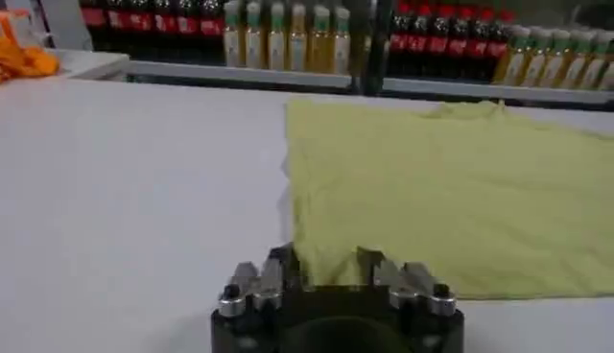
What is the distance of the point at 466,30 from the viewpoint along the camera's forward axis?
898 millimetres

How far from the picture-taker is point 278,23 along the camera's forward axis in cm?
88.9
